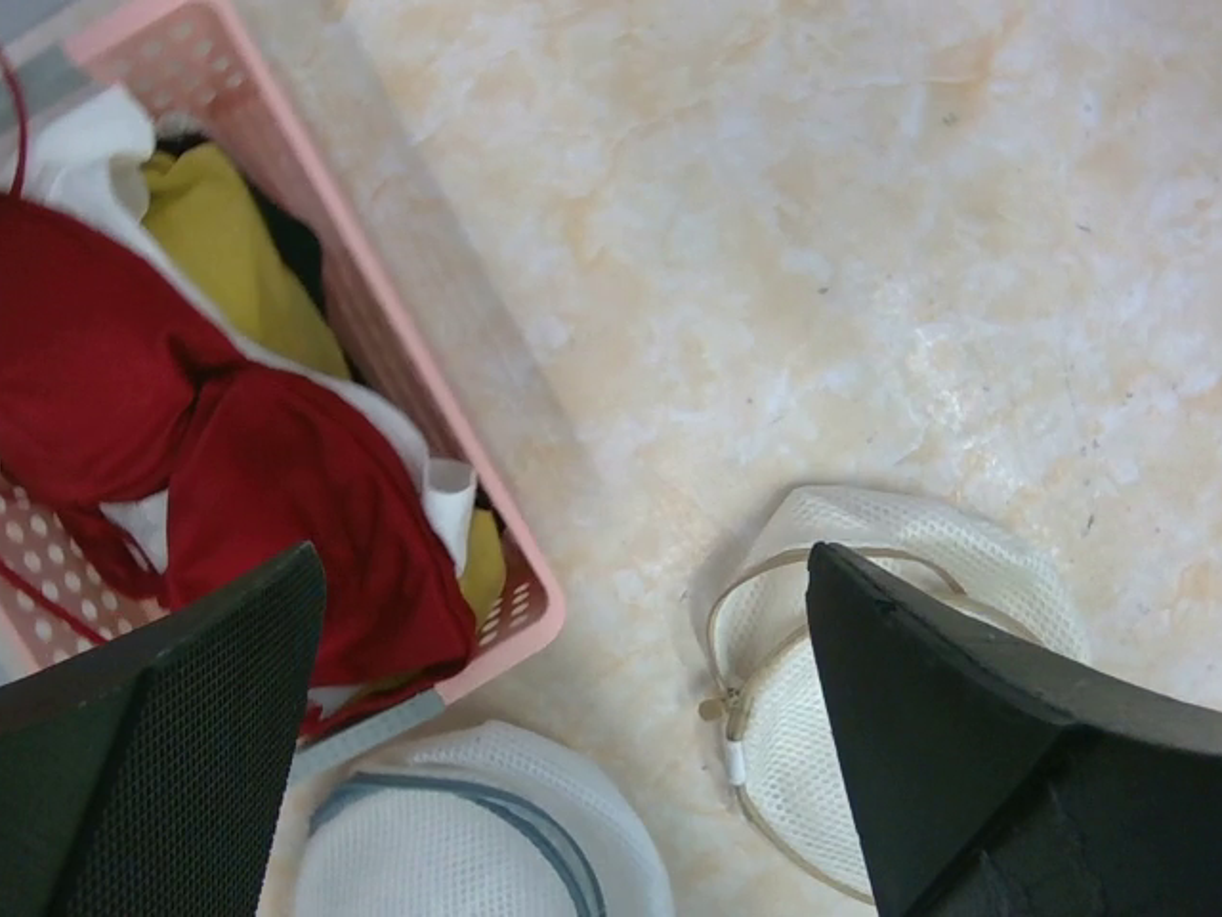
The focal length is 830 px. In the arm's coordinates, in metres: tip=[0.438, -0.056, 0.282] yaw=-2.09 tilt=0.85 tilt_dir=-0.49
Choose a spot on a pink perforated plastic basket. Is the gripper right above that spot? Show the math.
Pink perforated plastic basket: at (172, 48)
Spot straight below the gripper: (582, 487)
Offset right in the picture ~ -0.165 m
Offset up in the picture ~ 0.181 m
Picture right, in the arm's axes = (cos(yaw), sin(yaw)) = (cos(-2.09), sin(-2.09)) = (-0.496, -0.868)
Picture up, in the arm's axes = (-sin(yaw), cos(yaw)) = (0.868, -0.496)
Move = offset right * picture right + offset up * picture up = -0.165 * (-0.496, -0.868) + 0.181 * (0.868, -0.496) = (0.239, 0.053) m
New position = tip + move = (0.438, -0.056) + (0.239, 0.053) = (0.677, -0.003) m
Distance to move = sqrt(0.239**2 + 0.053**2) = 0.245 m
Lined up (within 0.02 m)? 0.245 >= 0.02, so no
